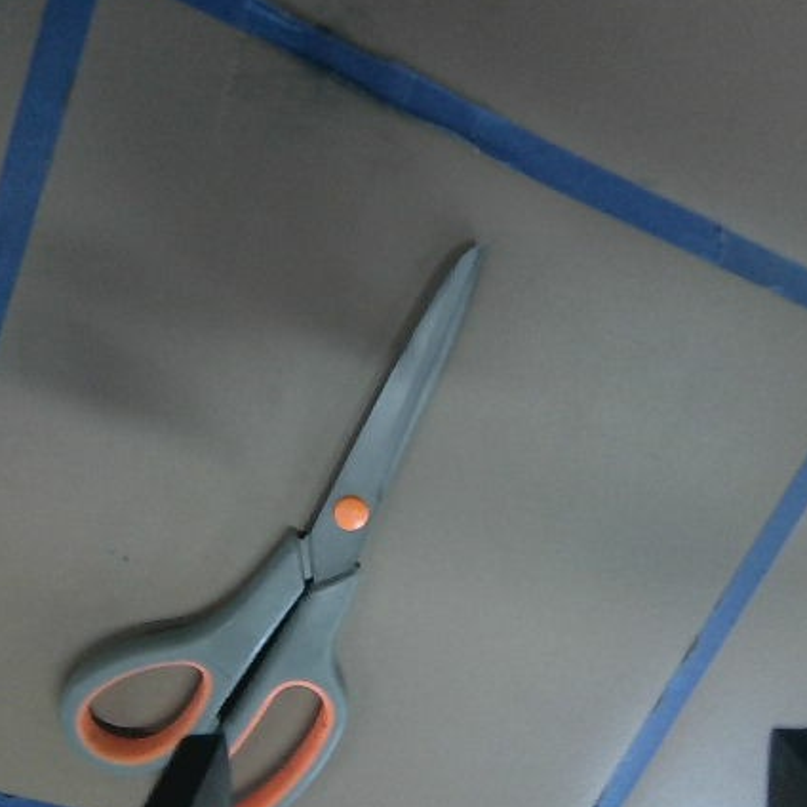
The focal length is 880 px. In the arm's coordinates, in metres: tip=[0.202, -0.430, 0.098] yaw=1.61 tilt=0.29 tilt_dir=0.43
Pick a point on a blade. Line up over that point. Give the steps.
Blade: at (383, 438)
Spot straight below the gripper: (424, 503)
Gap right in the image ≈ -0.012 m
Gap up in the image ≈ 0.022 m
Image right, in the arm's axes = (cos(yaw), sin(yaw)) = (cos(1.61), sin(1.61)) = (-0.039, 0.999)
Image up, in the arm's axes = (-sin(yaw), cos(yaw)) = (-0.999, -0.039)
Move = gap right · image right + gap up · image up = -0.012 · (-0.039, 0.999) + 0.022 · (-0.999, -0.039) = (-0.022, -0.013) m
Target = tip + move = (0.202, -0.430) + (-0.022, -0.013) = (0.180, -0.443) m
Length of the move = √((-0.022)² + (-0.013)²) = 0.026 m
Lined up before moving (within 0.02 m)? 0.026 ≥ 0.02, so no
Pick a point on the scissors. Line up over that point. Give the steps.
Scissors: at (263, 644)
Spot straight below the gripper: (424, 503)
Gap right in the image ≈ -0.049 m
Gap up in the image ≈ -0.037 m
Image right, in the arm's axes = (cos(yaw), sin(yaw)) = (cos(1.61), sin(1.61)) = (-0.039, 0.999)
Image up, in the arm's axes = (-sin(yaw), cos(yaw)) = (-0.999, -0.039)
Move = gap right · image right + gap up · image up = -0.049 · (-0.039, 0.999) + (-0.037) · (-0.999, -0.039) = (0.039, -0.048) m
Target = tip + move = (0.202, -0.430) + (0.039, -0.048) = (0.241, -0.478) m
Length of the move = √(0.039² + (-0.048)²) = 0.062 m
Lined up before moving (within 0.02 m)? 0.062 ≥ 0.02, so no
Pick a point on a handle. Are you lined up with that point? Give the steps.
Handle: at (297, 661)
Spot straight below the gripper: (424, 503)
Gap right in the image ≈ -0.040 m
Gap up in the image ≈ -0.044 m
Image right, in the arm's axes = (cos(yaw), sin(yaw)) = (cos(1.61), sin(1.61)) = (-0.039, 0.999)
Image up, in the arm's axes = (-sin(yaw), cos(yaw)) = (-0.999, -0.039)
Move = gap right · image right + gap up · image up = -0.040 · (-0.039, 0.999) + (-0.044) · (-0.999, -0.039) = (0.046, -0.038) m
Target = tip + move = (0.202, -0.430) + (0.046, -0.038) = (0.248, -0.468) m
Length of the move = √(0.046² + (-0.038)²) = 0.060 m
Lined up (within 0.02 m)? 0.060 ≥ 0.02, so no
